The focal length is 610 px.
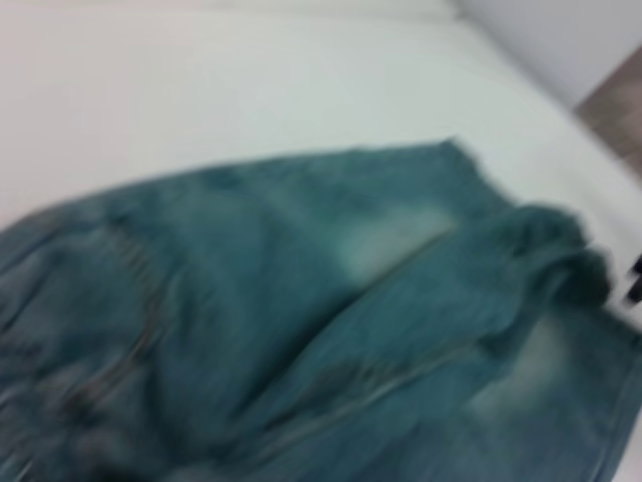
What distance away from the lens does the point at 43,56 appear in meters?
0.382

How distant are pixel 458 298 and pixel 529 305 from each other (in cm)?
8.3

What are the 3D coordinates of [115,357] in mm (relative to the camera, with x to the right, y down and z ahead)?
(-87, 50, 270)

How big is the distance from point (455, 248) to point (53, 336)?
0.273 metres

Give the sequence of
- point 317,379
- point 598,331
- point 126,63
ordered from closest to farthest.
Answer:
point 317,379, point 126,63, point 598,331

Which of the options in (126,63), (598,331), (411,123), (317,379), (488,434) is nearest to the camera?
(317,379)

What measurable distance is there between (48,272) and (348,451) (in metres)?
0.160

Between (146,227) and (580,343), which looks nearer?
(146,227)

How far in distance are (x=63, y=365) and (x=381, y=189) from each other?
285 mm

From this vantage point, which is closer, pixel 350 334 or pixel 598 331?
pixel 350 334

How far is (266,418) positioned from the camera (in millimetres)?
277

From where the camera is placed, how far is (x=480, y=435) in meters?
0.354

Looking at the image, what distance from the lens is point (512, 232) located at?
47.6cm

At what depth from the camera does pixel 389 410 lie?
0.308 metres

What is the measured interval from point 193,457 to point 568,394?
0.284 metres

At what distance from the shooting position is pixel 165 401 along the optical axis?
0.265 m

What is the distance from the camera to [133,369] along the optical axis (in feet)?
0.885

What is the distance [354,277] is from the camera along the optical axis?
0.390m

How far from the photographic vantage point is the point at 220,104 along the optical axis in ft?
1.464

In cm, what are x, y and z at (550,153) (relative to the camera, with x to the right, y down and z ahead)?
(27.6, -10.7, 72.2)

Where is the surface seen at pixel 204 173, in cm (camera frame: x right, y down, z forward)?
(-6.8, -4.4, 38.0)

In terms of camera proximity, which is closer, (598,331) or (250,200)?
(250,200)

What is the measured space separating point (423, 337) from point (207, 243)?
0.435 feet
